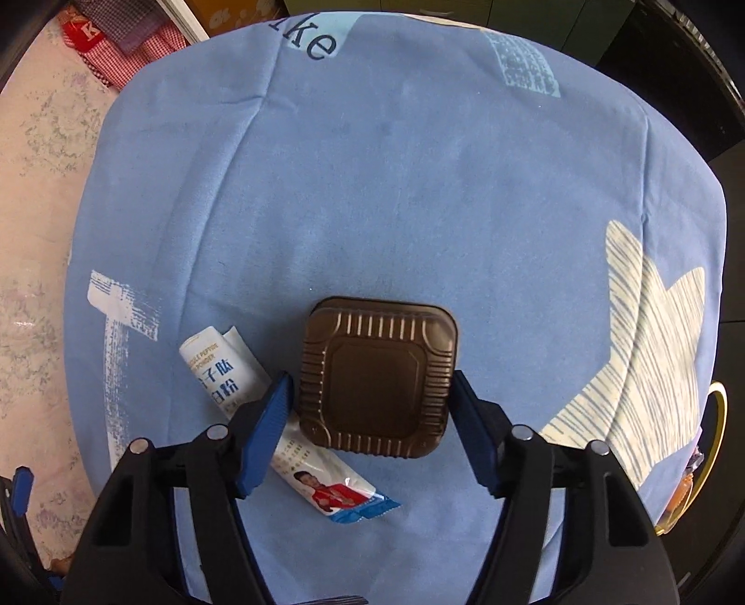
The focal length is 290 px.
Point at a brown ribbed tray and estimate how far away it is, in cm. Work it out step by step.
Pixel: (378, 379)
Edges: (301, 367), (450, 386)
Size in the image = sqrt((450 - 301)^2 + (386 - 367)^2) = 150 px
Actual size: about 5.5 cm
Distance from the camera = focal length * actual size / size in the image = 290 * 5.5 / 150 = 10.6 cm
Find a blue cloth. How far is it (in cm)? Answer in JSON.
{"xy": [419, 185], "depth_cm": 13.0}
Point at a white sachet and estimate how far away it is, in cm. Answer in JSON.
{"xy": [223, 372], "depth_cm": 10.5}
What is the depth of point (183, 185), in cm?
14.5
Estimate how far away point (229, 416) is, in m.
0.104
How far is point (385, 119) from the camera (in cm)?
13.1
